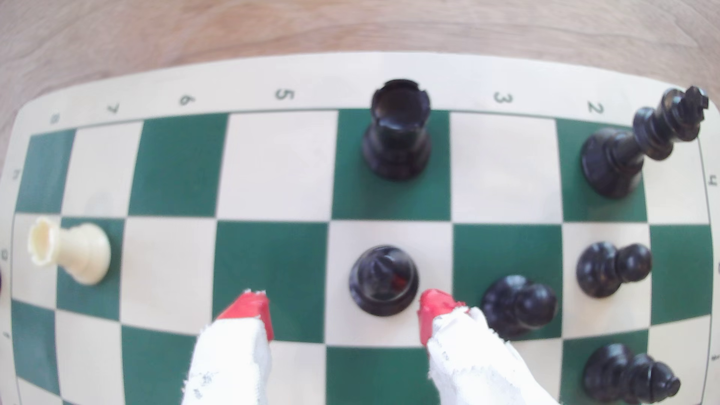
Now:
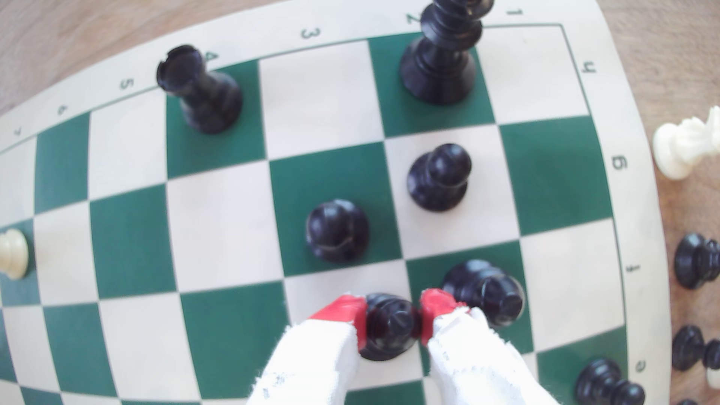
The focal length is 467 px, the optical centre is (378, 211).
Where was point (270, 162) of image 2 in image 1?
[454, 225]
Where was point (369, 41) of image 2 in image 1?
[557, 121]
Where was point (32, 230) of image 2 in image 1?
[120, 233]
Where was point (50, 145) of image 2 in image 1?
[162, 137]
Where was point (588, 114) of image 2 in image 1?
[708, 223]
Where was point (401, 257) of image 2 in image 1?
[560, 336]
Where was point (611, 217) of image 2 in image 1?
[710, 314]
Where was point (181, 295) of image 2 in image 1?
[330, 346]
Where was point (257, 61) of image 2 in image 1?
[448, 113]
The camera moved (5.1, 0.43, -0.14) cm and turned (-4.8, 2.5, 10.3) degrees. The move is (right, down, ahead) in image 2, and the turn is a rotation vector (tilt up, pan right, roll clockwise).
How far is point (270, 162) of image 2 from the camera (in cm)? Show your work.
Same point in image 1: (454, 225)
Lens distortion: small
With the camera's turn undone = (454, 225) rotated by (4.8, -2.5, -10.3) degrees = (431, 174)
Shift in x = 431 - 270 = 161 px
Pixels from centre = 431 - 378 = 53 px
Depth = (focal length * move right - pixels from centre * move ahead) / shift = (467 * 5.1 - 53 * (-0.14)) / 161 = (2381.7 - (-7.42)) / 161 = 2389.12 / 161 = 14.8 cm
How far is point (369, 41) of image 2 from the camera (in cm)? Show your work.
Same point in image 1: (557, 121)
Lens distortion: too large to triangulate
Estimated depth ~ 15.0 cm
